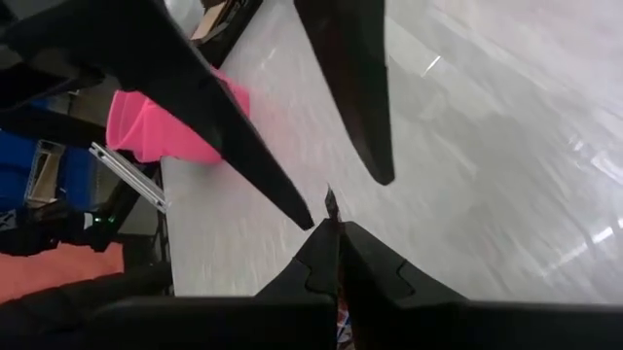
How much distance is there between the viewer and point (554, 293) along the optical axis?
5.97 inches

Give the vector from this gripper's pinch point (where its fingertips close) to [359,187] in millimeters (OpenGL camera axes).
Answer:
(26, 10, -139)

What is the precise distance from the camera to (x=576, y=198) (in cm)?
15.4

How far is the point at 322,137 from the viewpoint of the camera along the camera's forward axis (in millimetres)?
290

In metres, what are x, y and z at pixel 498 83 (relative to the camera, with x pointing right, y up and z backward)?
(0.116, 0.058, -0.194)

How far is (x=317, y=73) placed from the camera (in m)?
0.319

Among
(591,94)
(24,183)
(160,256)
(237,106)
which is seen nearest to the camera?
(237,106)

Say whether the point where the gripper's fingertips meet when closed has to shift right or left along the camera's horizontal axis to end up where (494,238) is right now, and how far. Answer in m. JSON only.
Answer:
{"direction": "right", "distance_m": 0.091}

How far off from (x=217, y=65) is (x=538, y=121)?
0.432 metres

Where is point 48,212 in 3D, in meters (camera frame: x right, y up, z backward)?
(-0.494, -0.067, -0.584)

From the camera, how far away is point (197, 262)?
0.387m

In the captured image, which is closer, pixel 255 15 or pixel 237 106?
pixel 237 106

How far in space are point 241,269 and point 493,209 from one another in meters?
0.239

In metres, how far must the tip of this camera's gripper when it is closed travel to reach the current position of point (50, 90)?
0.113

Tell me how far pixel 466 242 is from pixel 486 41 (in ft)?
0.433

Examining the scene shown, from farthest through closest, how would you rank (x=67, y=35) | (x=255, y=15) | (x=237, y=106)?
(x=255, y=15), (x=237, y=106), (x=67, y=35)

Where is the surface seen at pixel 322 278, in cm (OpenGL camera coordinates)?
(0.2, -2.1, -6.5)

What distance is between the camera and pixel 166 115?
30.4 cm

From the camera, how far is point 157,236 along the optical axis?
2.592m

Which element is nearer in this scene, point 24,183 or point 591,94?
point 591,94

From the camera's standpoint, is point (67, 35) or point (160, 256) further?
point (160, 256)

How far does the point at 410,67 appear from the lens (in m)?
0.243

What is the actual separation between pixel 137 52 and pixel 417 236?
0.186 metres

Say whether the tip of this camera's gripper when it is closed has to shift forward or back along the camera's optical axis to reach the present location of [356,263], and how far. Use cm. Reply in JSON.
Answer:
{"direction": "back", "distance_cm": 2.8}

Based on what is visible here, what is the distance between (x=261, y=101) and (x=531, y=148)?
28.5 centimetres

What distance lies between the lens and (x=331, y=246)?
0.268 feet

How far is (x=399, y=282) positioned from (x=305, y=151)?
24.4 centimetres
